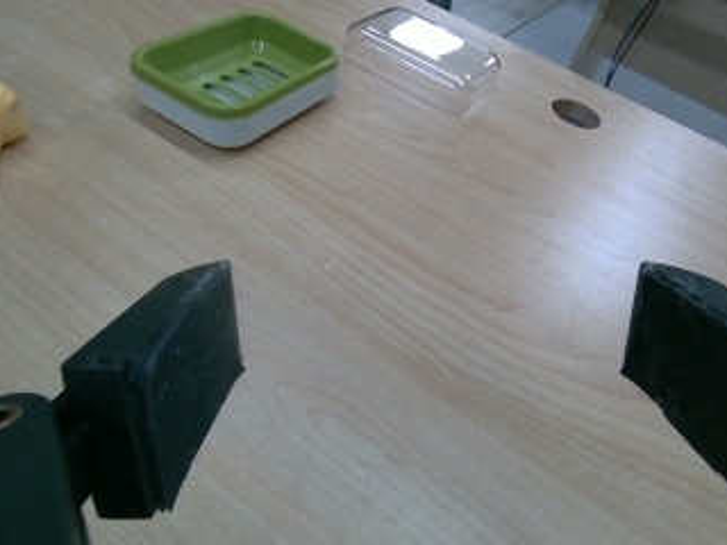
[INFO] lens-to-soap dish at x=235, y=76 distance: 37.9 cm
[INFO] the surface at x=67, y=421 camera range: 6.6 cm
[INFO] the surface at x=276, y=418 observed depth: 22.9 cm
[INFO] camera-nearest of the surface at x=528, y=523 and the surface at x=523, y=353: the surface at x=528, y=523
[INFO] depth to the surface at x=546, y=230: 34.1 cm
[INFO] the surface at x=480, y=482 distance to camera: 22.1 cm
